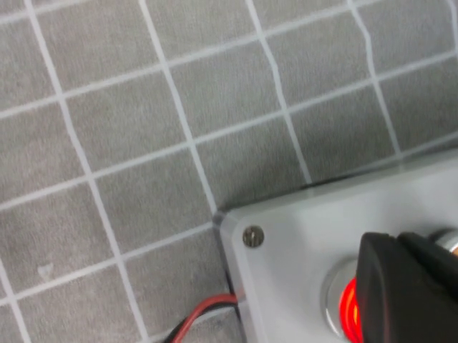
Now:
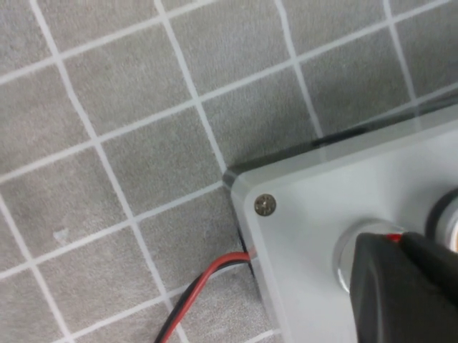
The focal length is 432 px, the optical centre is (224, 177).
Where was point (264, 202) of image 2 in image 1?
[252, 234]
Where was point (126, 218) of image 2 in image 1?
[112, 255]
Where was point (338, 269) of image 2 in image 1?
[326, 308]
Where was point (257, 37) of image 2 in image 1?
[251, 88]
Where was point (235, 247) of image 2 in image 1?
[222, 291]
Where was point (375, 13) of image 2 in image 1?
[360, 71]
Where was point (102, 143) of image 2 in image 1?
[96, 180]
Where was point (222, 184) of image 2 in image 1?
[211, 225]
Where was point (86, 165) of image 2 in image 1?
[78, 200]
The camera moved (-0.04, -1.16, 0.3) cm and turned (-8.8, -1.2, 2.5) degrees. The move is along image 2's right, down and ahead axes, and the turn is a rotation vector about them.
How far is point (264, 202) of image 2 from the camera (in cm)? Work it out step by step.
Match in image 1: (252, 234)
Lens distortion: small
Corrected for the turn = (252, 234) rotated by (8.8, 1.2, -2.5) degrees = (262, 166)
Shift in y = 166 - 202 = -36 px
Pixels from centre = 166 - 177 = -11 px
Depth = (focal length * move down - pixels from centre * move ahead) / shift = (432 * (-1.16) - (-11) * 0.3) / (-36) = (-501.12 - (-3.3)) / (-36) = -497.82 / (-36) = 13.8 cm
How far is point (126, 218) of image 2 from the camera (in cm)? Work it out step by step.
Match in image 1: (112, 255)
Lens distortion: small
Corrected for the turn = (112, 255) rotated by (8.8, 1.2, -2.5) degrees = (125, 192)
Shift in y = 192 - 218 = -26 px
Pixels from centre = 192 - 177 = 15 px
Depth = (focal length * move down - pixels from centre * move ahead) / shift = (432 * (-1.16) - 15 * 0.3) / (-26) = (-501.12 - 4.5) / (-26) = -505.62 / (-26) = 19.4 cm
